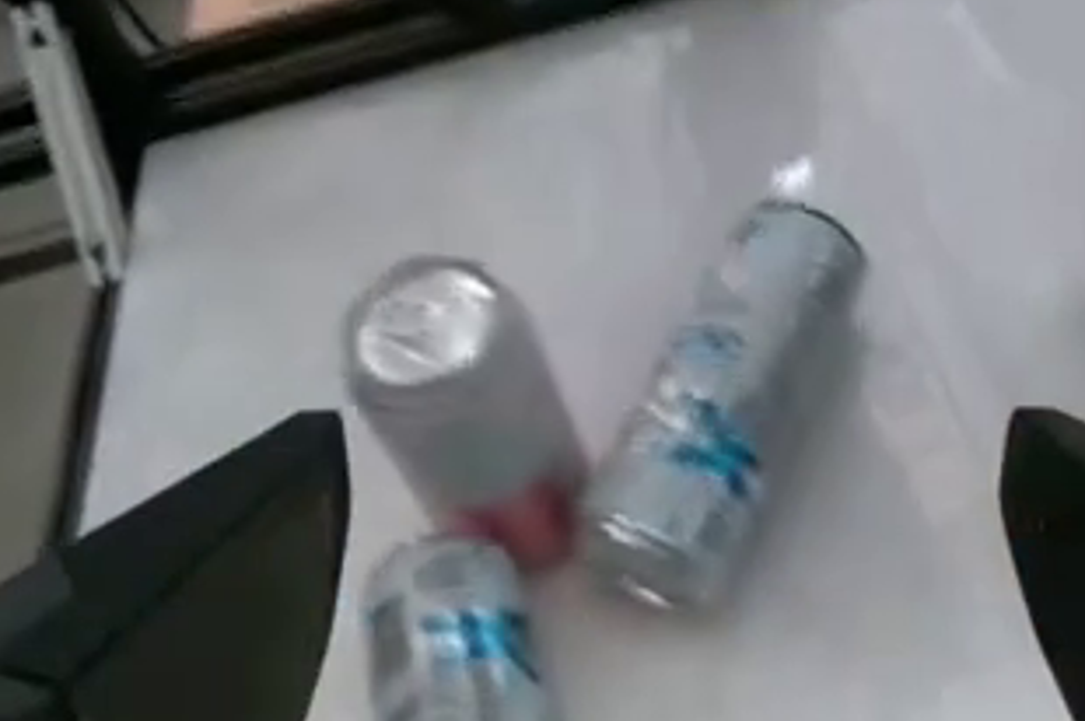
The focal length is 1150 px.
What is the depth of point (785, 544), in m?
0.427
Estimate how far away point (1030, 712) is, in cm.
36.8
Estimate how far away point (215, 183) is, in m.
0.650
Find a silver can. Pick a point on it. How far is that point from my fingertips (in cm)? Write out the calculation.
Where the fingertips would meet: pixel (693, 476), depth ≈ 10.9 cm
Silver can: pixel (453, 386), depth ≈ 35.8 cm
Ahead = object depth − fingertip depth = 35.8 − 10.9 = 24.9 cm
Right of the fingertips ≈ -5.1 cm
Down from the fingertips ≈ 1.4 cm
Total distance = √(ahead² + right² + down²) = √(24.9² + (-5.1)² + 1.4²) = 25.5 cm
